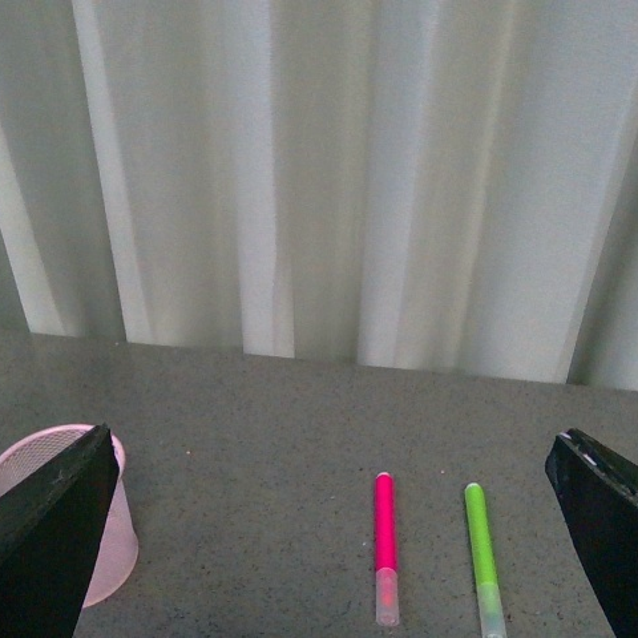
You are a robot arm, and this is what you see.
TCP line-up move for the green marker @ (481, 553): Right by 14 centimetres, down by 28 centimetres.
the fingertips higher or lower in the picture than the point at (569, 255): Lower.
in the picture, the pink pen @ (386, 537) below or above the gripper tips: Below.
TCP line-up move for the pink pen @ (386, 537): Right by 7 centimetres, down by 28 centimetres.
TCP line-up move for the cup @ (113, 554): Left by 13 centimetres, down by 26 centimetres.
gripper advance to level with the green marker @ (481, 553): 18 centimetres.
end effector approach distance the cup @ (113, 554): 17 centimetres.
